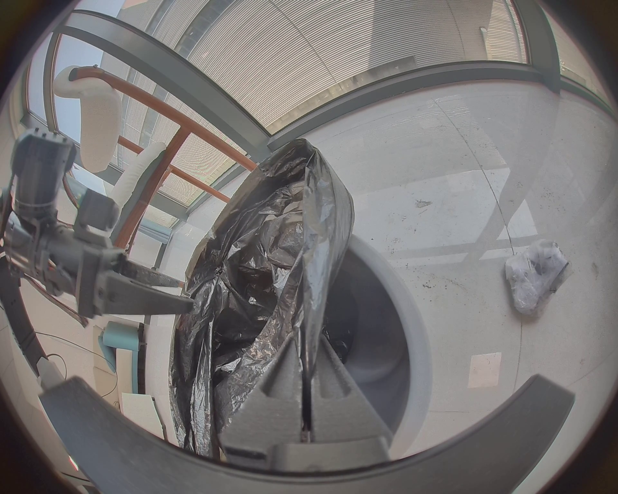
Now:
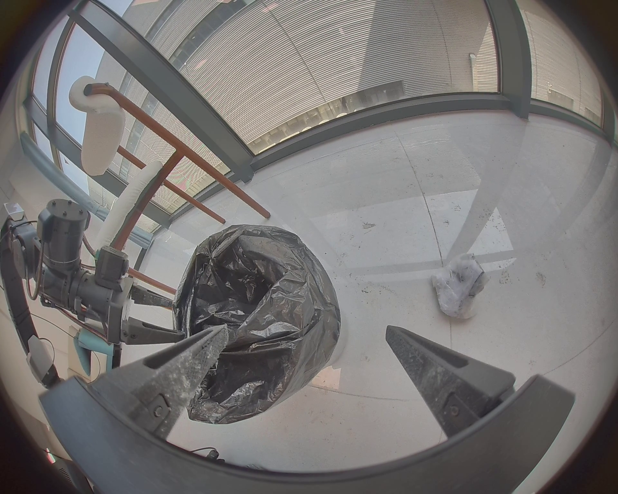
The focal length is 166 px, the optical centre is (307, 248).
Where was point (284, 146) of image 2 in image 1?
[304, 121]
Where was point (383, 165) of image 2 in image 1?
[428, 133]
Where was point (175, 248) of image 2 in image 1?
[194, 242]
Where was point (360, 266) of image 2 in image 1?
[419, 255]
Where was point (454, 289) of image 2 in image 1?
[533, 283]
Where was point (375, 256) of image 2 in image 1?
[437, 241]
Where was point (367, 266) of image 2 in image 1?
[427, 254]
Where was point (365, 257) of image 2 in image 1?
[424, 243]
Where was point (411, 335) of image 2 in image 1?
on the gripper
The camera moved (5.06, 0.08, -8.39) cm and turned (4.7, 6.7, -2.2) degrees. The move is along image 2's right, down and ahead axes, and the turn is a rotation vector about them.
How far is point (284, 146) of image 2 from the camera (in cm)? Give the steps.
Same point in image 1: (304, 121)
Lens distortion: too large to triangulate
Depth ~ 77.8 cm
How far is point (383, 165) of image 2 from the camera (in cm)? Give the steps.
Same point in image 1: (428, 133)
Lens distortion: too large to triangulate
Depth ~ 48.4 cm
